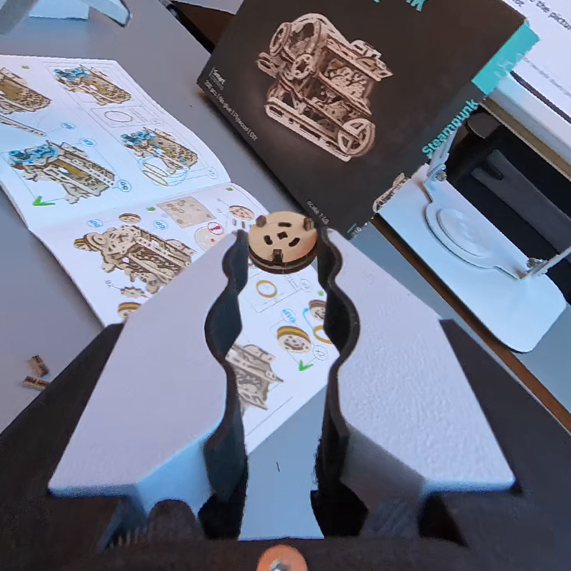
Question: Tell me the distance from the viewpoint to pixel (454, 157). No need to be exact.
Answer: The depth is 1.27 meters.

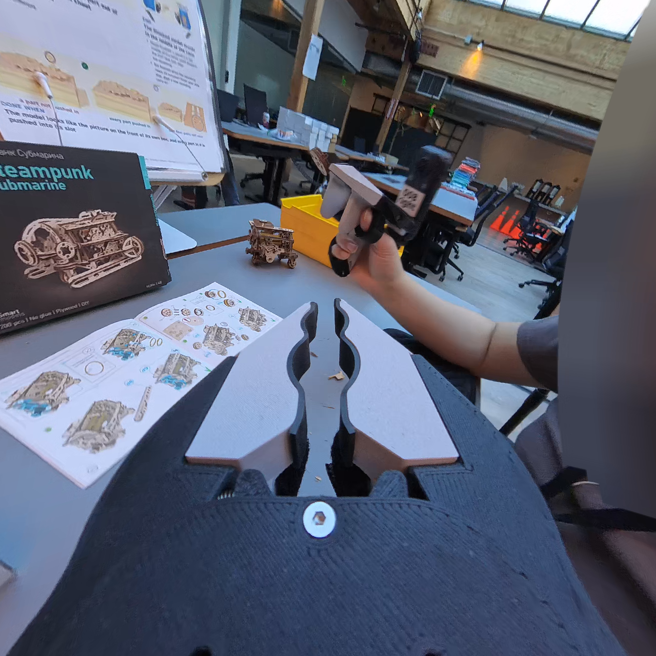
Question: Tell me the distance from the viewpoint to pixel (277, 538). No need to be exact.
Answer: The depth is 0.05 meters.

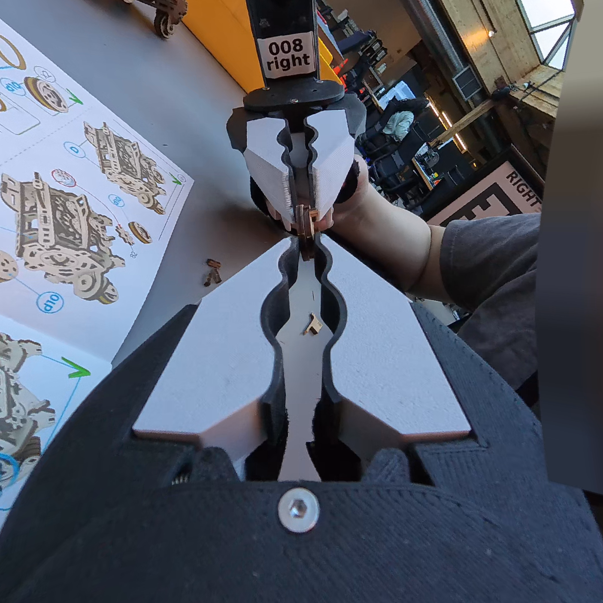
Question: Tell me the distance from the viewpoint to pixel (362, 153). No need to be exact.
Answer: The depth is 3.99 meters.

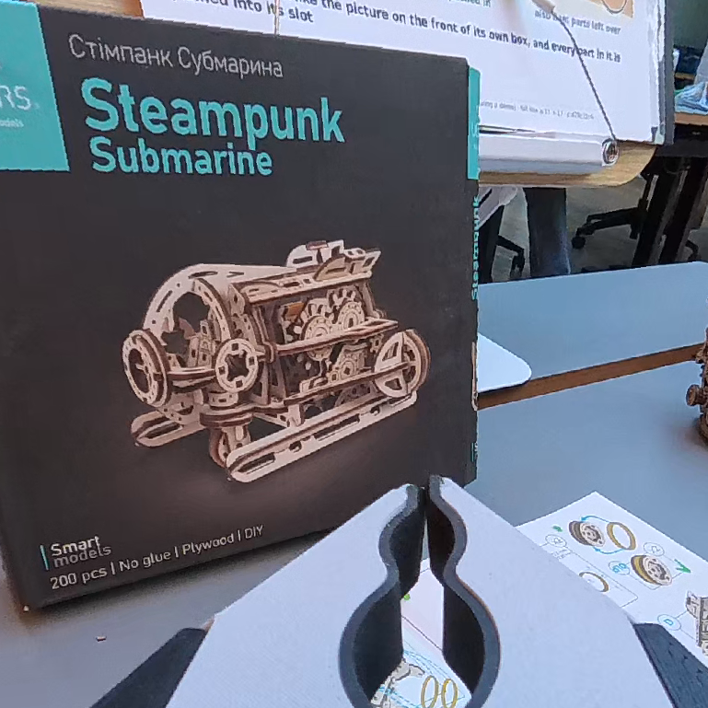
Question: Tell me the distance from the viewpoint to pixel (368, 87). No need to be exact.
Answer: The depth is 0.29 meters.

